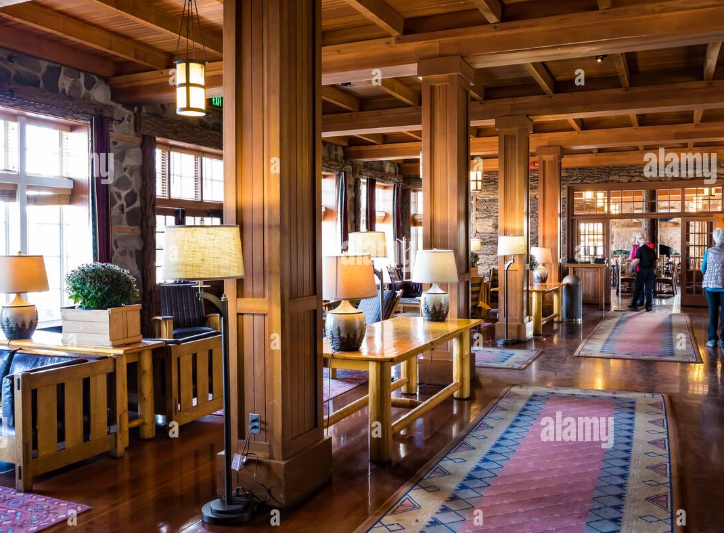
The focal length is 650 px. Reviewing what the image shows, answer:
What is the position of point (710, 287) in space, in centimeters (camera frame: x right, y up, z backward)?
(470, -28, -862)

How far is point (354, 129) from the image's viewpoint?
10.7 meters

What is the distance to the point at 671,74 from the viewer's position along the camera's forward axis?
28.0 ft

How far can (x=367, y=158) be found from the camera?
45.5ft

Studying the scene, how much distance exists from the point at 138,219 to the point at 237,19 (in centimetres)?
522

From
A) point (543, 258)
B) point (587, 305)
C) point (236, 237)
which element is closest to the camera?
point (236, 237)

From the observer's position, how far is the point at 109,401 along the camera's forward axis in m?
4.60

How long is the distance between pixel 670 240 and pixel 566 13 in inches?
677

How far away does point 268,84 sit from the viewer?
3.56m

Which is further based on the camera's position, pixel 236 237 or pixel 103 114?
pixel 103 114

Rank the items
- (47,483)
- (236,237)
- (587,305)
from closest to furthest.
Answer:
1. (236,237)
2. (47,483)
3. (587,305)

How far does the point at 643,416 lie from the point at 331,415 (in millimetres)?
2644

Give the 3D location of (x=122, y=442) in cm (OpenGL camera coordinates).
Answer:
(-165, -121, -445)

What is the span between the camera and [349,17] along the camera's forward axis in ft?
21.6

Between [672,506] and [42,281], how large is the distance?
4745 millimetres

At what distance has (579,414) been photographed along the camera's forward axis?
17.4 ft

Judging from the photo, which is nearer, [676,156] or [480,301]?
[480,301]

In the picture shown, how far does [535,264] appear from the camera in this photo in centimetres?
1117

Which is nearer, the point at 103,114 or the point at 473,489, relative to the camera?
the point at 473,489

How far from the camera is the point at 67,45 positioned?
7.27 metres

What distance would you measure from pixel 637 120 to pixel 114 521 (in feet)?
35.3

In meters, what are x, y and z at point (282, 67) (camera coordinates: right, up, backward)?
(-0.43, 1.08, -3.57)

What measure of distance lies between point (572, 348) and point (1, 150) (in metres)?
7.33
